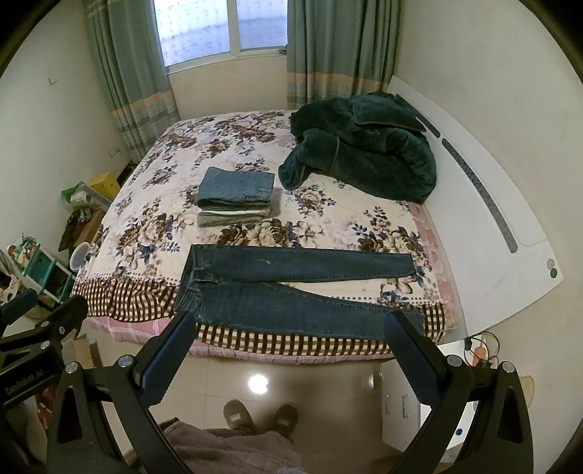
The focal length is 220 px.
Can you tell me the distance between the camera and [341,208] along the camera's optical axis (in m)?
1.244

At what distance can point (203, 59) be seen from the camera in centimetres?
156.3

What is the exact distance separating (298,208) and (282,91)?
57.84 inches

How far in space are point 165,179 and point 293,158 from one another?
0.880 metres

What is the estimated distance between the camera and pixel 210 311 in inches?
33.42

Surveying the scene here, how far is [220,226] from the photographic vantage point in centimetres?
111.7

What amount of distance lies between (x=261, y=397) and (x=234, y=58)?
2.788 meters

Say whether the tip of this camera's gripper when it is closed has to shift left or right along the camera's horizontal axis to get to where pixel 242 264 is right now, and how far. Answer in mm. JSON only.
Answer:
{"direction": "left", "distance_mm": 217}

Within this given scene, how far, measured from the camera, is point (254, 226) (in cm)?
113.4

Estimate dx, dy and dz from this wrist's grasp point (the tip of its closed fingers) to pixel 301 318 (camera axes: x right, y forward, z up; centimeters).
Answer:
(3.9, 73.0, -25.8)

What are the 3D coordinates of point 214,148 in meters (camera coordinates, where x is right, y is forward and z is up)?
(-0.583, 1.549, 0.728)

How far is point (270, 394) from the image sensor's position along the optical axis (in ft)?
3.993

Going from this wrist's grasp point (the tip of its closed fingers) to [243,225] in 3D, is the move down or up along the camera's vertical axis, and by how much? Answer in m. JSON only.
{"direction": "up", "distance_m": 0.129}

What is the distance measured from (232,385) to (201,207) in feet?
3.660

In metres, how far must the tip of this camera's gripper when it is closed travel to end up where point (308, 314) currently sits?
0.783

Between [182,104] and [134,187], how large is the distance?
4.102 feet

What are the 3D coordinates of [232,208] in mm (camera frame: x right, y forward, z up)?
(-295, 1104, 176)

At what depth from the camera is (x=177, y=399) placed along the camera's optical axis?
1094 millimetres

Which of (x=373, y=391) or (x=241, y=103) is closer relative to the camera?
(x=373, y=391)

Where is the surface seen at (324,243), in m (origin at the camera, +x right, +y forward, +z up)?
(0.160, 1.092, 0.000)

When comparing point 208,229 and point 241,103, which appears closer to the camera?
point 208,229

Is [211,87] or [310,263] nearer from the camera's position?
[310,263]

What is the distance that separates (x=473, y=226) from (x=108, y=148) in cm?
316.0

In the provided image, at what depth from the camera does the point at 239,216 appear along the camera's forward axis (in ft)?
3.662

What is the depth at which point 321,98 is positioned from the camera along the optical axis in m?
1.909
